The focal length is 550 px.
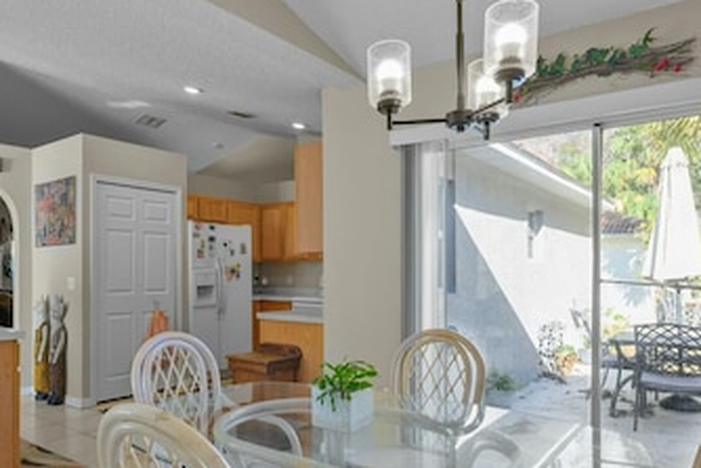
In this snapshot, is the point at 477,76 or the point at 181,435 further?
the point at 477,76

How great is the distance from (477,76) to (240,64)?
1969mm

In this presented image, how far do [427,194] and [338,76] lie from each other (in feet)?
3.12

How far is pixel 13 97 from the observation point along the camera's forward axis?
598cm

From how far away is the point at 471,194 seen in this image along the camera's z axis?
3545mm

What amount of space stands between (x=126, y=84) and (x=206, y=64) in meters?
1.22

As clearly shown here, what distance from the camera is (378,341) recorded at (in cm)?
363

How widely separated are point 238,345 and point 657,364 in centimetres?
453

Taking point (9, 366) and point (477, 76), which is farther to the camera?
point (9, 366)

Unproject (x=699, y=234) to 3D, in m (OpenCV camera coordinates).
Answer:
(1.64, 0.02, 2.82)

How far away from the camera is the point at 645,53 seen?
2859 millimetres

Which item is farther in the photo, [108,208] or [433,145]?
[108,208]

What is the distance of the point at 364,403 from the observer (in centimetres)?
205

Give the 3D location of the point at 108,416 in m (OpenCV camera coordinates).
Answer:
(-0.52, 0.39, 1.10)

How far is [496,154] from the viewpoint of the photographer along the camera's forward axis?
3436 millimetres

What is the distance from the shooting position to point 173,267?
569cm

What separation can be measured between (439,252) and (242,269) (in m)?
3.38

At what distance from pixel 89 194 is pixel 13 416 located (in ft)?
8.30

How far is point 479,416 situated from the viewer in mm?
2220

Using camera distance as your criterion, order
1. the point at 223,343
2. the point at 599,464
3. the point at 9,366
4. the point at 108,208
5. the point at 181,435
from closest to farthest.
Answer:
the point at 181,435 → the point at 599,464 → the point at 9,366 → the point at 108,208 → the point at 223,343

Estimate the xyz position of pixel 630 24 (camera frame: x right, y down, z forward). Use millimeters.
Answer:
(1336, -1005, 2917)

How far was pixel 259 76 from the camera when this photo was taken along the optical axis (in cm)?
375

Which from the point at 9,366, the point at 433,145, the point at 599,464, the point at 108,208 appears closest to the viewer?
the point at 599,464
